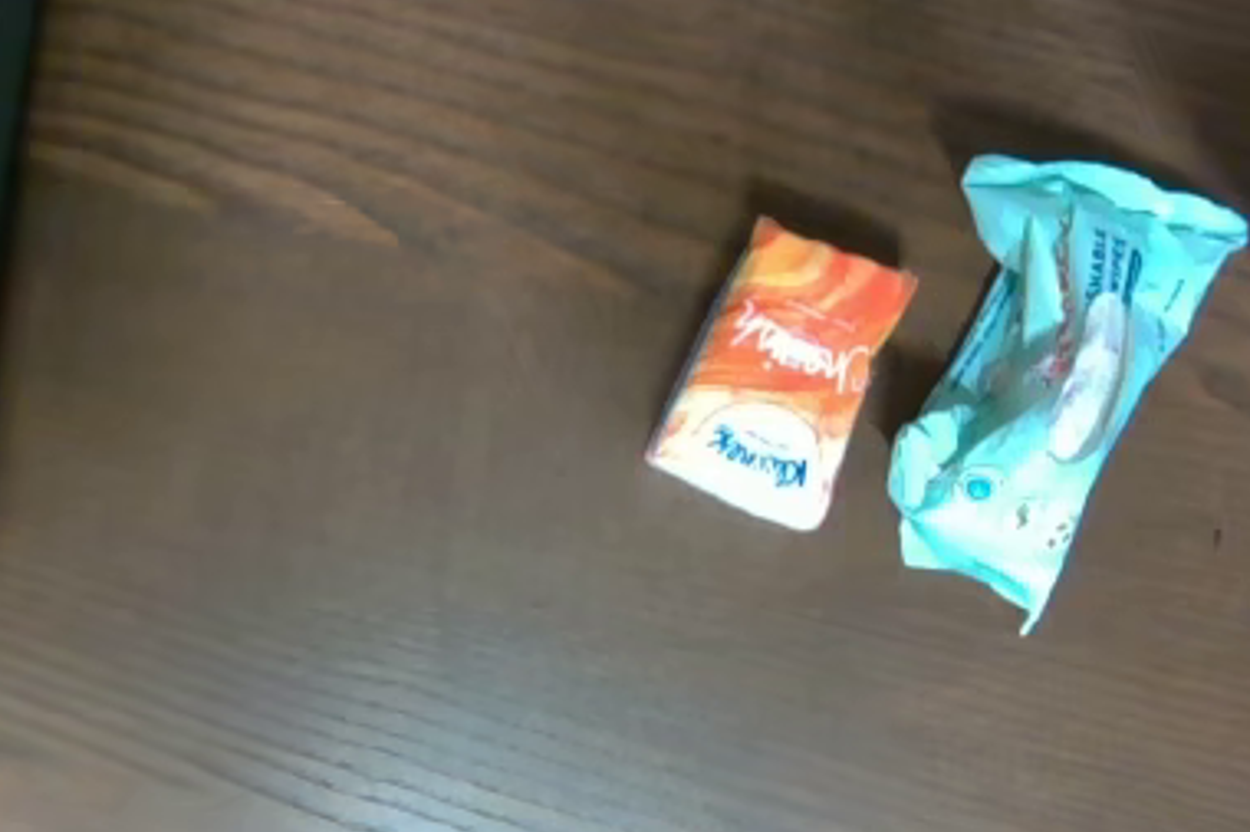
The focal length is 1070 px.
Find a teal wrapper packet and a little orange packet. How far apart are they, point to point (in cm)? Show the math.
Teal wrapper packet: at (1106, 244), depth: about 27.1 cm
Little orange packet: at (754, 432), depth: about 28.6 cm
Gap across the image: about 9.9 cm
Depth gap = 28.6 - 27.1 = 1.5 cm
Straight-line distance = sqrt(gap across the image^2 + depth gap^2) = sqrt(9.9^2 + 1.5^2) = 10.0 cm
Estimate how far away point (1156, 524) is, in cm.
30.9
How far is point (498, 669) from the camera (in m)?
0.328
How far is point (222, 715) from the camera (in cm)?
33.7
